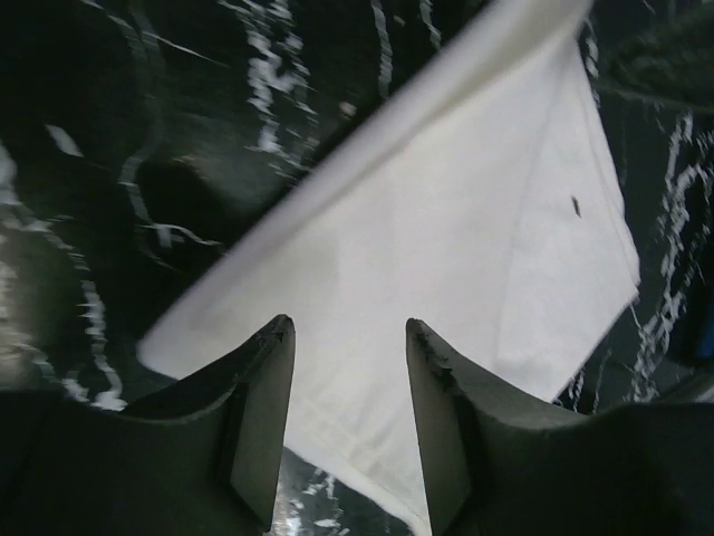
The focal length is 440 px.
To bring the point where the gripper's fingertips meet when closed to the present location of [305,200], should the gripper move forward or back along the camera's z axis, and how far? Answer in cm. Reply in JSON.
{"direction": "forward", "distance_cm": 2.5}

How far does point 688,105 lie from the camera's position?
0.515 ft

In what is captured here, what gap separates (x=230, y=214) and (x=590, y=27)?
22.0 cm

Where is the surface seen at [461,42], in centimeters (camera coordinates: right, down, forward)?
(4.5, -10.1, 19.0)

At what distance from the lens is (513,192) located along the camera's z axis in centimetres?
23.8

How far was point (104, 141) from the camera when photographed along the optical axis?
141 millimetres

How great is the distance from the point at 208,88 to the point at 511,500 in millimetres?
153

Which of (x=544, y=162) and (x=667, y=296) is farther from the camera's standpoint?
(x=667, y=296)

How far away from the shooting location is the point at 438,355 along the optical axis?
0.107 metres

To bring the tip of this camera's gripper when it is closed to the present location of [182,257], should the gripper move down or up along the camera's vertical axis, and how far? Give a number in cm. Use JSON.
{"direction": "up", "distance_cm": 2.5}

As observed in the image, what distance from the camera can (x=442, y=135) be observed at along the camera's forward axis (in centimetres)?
19.8

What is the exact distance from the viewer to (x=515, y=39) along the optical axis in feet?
0.656

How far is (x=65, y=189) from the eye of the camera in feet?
0.457

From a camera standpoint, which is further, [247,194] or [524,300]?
[524,300]

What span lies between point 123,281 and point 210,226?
0.120 ft

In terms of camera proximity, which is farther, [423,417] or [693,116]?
[693,116]

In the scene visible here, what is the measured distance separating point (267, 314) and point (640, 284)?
305 millimetres

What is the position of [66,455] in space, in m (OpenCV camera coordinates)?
(-0.026, 0.016, 0.038)

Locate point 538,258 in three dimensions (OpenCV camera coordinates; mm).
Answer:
(109, -8, 264)

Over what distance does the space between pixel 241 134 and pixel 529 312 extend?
0.671 feet

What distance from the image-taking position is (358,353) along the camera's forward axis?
0.211 m

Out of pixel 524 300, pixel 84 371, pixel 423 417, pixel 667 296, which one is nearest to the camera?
pixel 423 417

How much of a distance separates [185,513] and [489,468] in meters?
0.044

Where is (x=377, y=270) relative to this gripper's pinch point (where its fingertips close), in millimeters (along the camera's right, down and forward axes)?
(11, -20, 56)

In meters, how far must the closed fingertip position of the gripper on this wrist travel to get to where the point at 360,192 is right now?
0.065

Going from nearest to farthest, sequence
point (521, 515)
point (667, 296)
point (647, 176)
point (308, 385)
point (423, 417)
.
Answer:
point (521, 515) < point (423, 417) < point (308, 385) < point (647, 176) < point (667, 296)

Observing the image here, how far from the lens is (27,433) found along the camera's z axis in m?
0.034
